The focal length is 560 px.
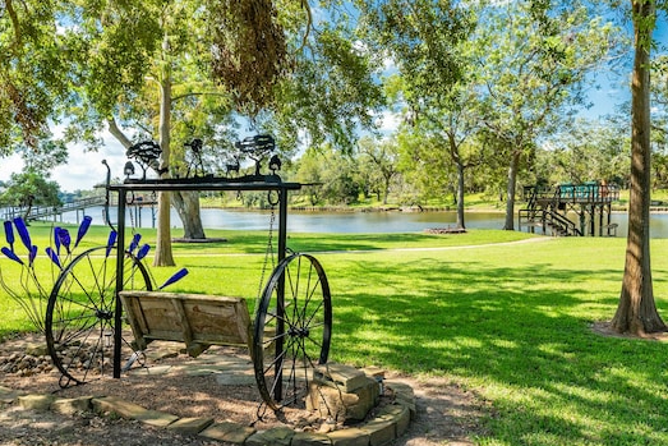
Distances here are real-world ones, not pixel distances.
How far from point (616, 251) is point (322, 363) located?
49.8 ft

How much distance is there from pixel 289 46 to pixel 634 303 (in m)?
6.78

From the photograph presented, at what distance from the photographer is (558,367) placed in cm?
524

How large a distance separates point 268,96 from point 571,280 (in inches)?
288

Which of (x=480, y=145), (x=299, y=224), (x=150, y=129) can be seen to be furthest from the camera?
(x=299, y=224)

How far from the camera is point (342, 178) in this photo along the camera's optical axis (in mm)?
71916

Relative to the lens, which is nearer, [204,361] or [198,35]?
[204,361]

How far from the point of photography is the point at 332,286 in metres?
10.3

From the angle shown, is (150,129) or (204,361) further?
(150,129)

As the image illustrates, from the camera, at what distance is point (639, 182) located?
672cm

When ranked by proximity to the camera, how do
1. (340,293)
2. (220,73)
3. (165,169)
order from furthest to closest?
(340,293), (220,73), (165,169)

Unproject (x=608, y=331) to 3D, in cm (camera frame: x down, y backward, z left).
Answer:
(134, -682, -339)

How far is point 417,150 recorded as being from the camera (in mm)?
29121

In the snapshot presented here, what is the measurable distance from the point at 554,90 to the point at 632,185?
19015mm

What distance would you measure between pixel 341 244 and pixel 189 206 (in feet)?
20.7

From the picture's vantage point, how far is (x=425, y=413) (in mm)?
4068

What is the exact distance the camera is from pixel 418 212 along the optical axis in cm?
5950

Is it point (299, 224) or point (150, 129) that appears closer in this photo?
point (150, 129)

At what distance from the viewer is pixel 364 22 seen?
872 centimetres

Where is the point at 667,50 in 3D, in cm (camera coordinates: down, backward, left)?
(-214, -682, -413)

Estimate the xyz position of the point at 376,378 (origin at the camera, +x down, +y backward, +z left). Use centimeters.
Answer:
(118, -422, -32)

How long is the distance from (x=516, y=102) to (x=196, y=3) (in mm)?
18411

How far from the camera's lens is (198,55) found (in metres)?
10.4
